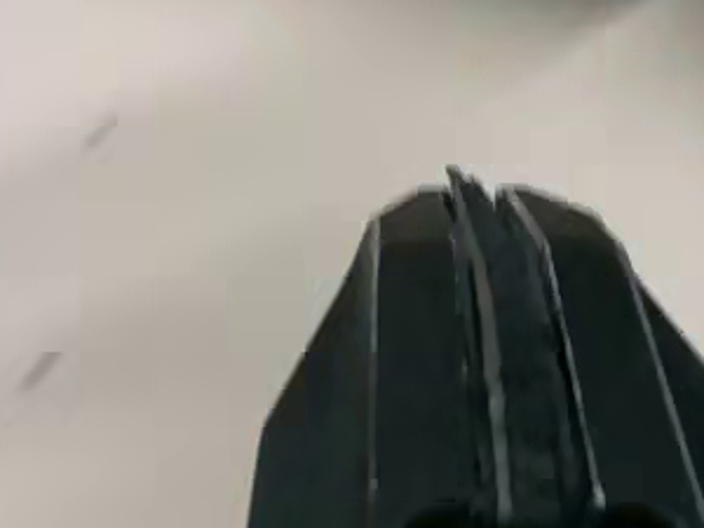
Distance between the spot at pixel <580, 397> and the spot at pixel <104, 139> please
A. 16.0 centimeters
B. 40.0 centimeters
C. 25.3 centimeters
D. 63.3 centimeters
A
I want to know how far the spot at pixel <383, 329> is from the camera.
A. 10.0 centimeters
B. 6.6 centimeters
B
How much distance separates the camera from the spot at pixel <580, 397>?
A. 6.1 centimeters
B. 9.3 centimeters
A
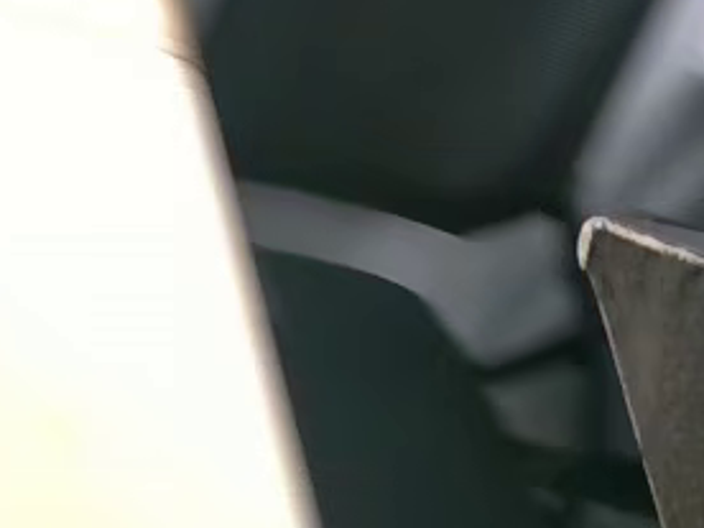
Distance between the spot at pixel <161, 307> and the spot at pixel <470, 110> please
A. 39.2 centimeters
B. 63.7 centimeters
B
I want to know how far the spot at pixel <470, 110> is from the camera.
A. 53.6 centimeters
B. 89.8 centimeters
B
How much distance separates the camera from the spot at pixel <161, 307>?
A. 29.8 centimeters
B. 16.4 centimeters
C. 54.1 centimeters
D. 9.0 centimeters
A
